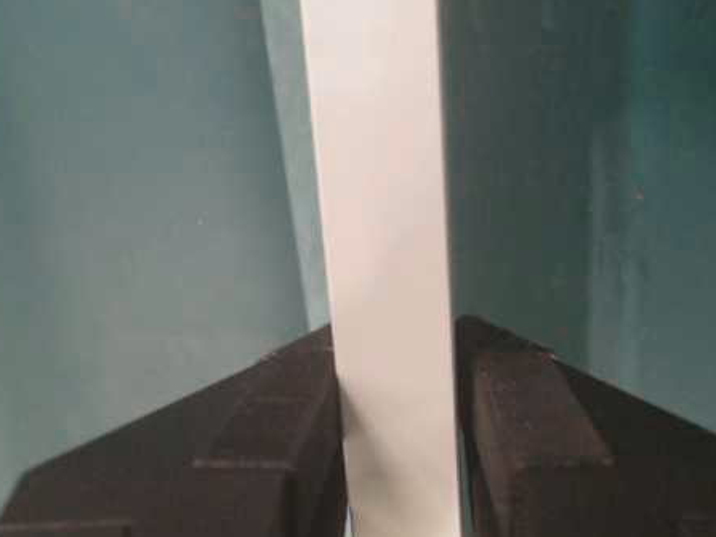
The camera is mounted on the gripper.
Next: depth of the surface at (x=713, y=282) minus depth of the surface at (x=335, y=95). In cm, please. Reply in plain English.

With the surface at (x=335, y=95) set to zero depth, the surface at (x=713, y=282) sits at 8 cm.

Depth of the surface at (x=199, y=220) from the viewer, in cm? Reply in plain English.

From the lens, the surface at (x=199, y=220) is about 20 cm away.

What's the distance to the surface at (x=205, y=10) from the camera position, in cm? Reply in plain English.

The range from the camera to the surface at (x=205, y=10) is 18 cm.

How far from the camera would you say the surface at (x=489, y=156) is, in cm? Reply in plain English.

The camera depth at the surface at (x=489, y=156) is 19 cm.

